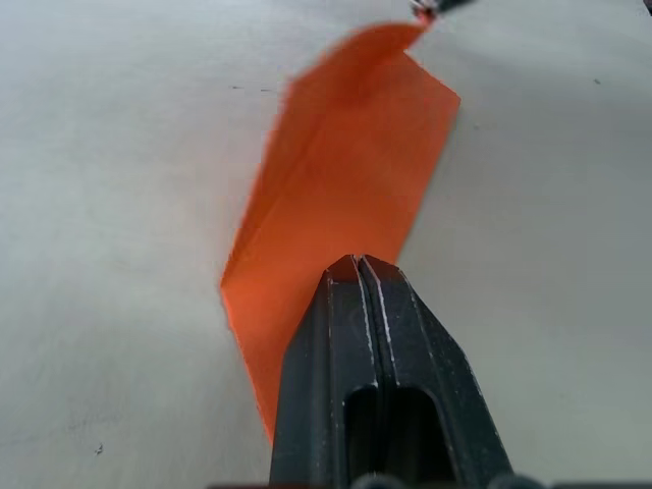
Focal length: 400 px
I'd like the distance from the camera to the paper seen at <347, 173>. In meters, please. Return JSON.
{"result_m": 0.122}
Estimate depth: the spot at pixel <279, 399>. In meters, please. Return JSON.
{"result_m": 0.062}
How far are the paper seen at <347, 173> and the spot at pixel <188, 215> from each other (meters)? Return JSON.
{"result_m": 0.048}
Which object lies further away from the lens, the spot at pixel <132, 193> or the spot at pixel <76, 450>? Return JSON.
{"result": "spot at pixel <132, 193>"}
What distance separates the spot at pixel <258, 343> from the camera (meters)? Return JSON.
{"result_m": 0.088}
In this photo, does the spot at pixel <99, 282> lie less than 0.2 m from the point the shot was taken from? Return JSON.
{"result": true}
Camera distance of the spot at pixel <188, 215> (meters)? Return JSON.
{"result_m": 0.109}
